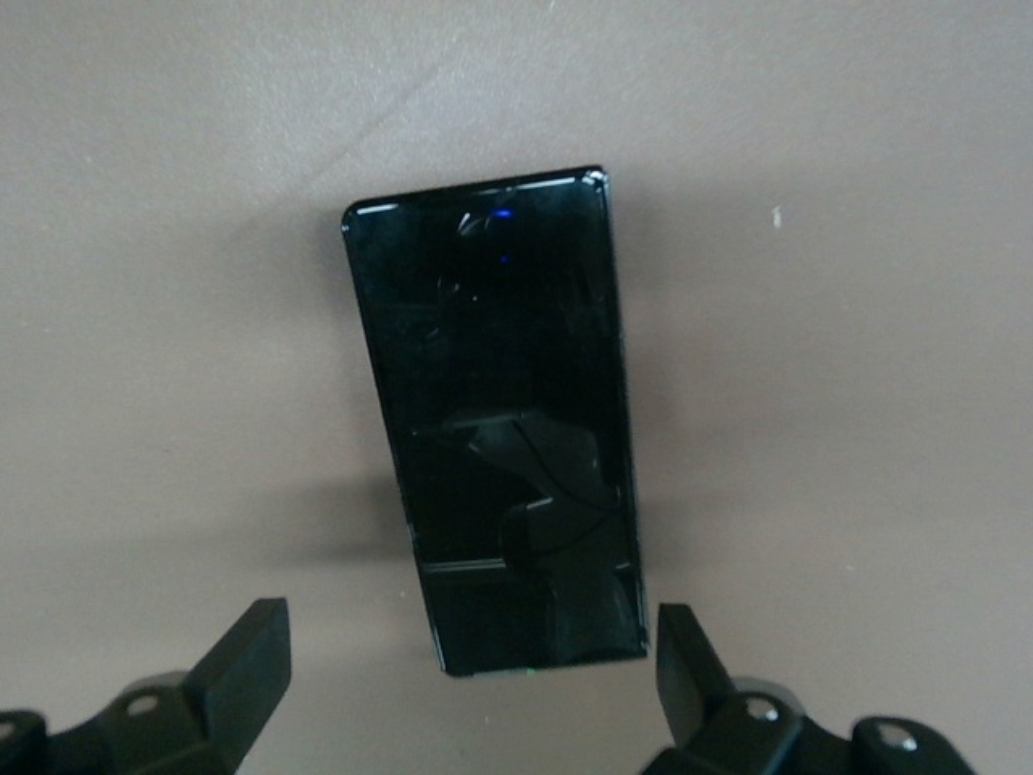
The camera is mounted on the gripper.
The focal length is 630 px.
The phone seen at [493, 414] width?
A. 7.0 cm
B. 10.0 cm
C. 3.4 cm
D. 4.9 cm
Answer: A.
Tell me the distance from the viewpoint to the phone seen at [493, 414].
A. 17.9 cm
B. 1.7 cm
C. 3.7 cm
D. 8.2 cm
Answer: A.
